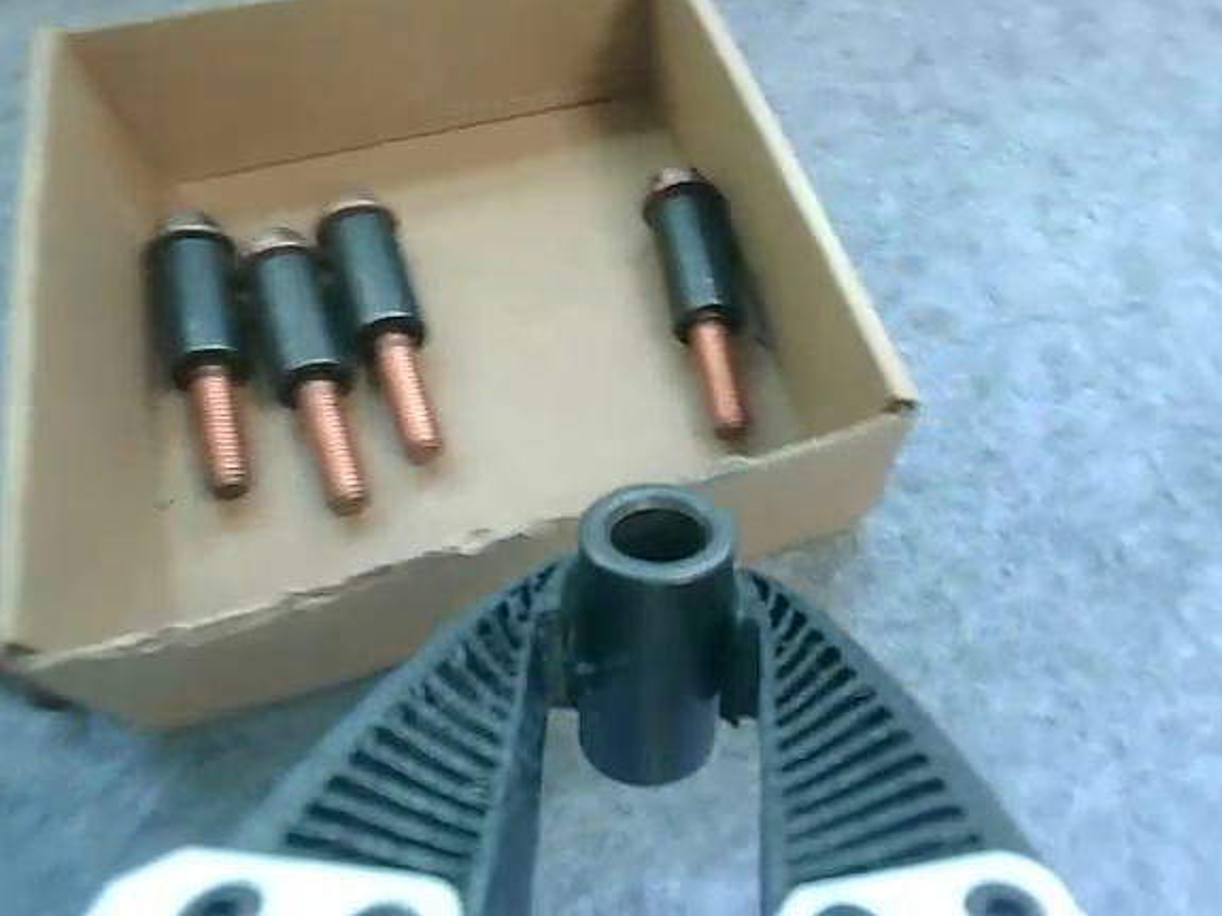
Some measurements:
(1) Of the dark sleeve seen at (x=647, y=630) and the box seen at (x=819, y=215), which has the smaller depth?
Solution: dark sleeve
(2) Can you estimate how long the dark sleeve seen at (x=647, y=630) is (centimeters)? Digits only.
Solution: 4.0
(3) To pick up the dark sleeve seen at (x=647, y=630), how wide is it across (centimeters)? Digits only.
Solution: 2.0
